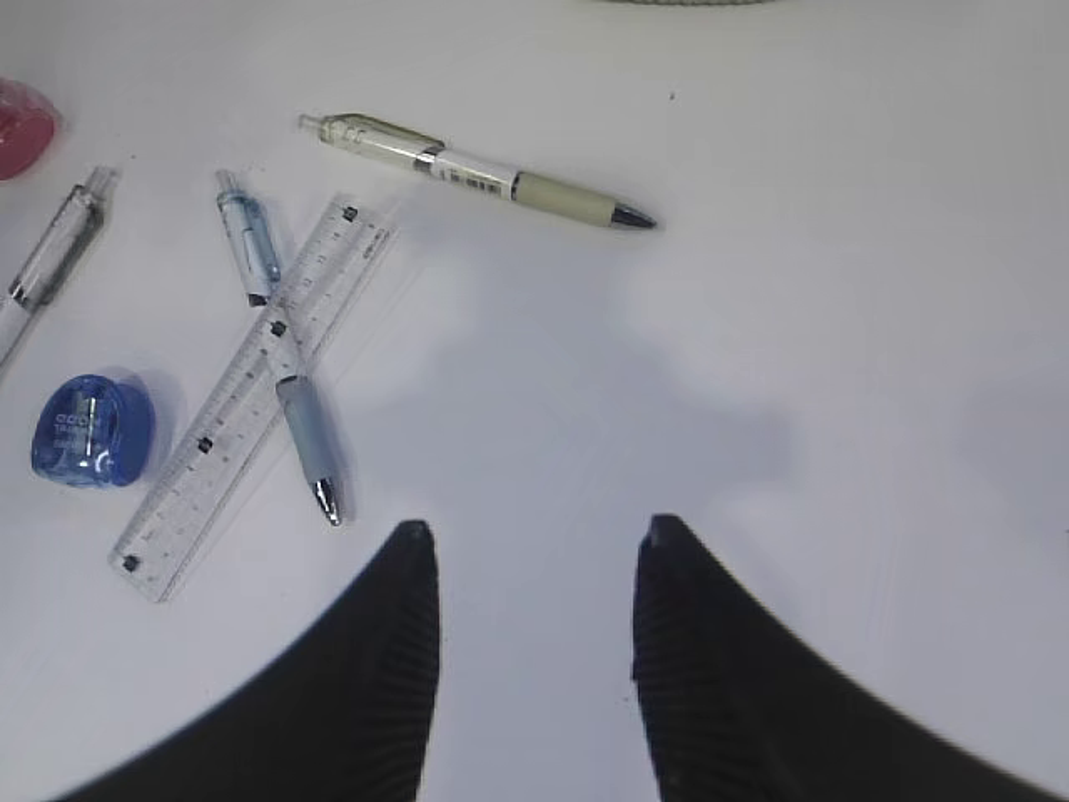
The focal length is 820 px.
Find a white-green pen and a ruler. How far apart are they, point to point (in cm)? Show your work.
White-green pen: at (379, 141), depth: about 31.9 cm
Ruler: at (161, 542), depth: about 29.9 cm
Offset in the image plane: about 16.9 cm
Depth offset = 31.9 - 29.9 = 2.0 cm
Distance = sqrt(offset in the image plane^2 + depth offset^2) = sqrt(16.9^2 + 2.0^2) = 17.0 cm
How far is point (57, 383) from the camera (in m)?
0.32
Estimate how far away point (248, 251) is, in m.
0.31
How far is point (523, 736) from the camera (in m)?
0.27
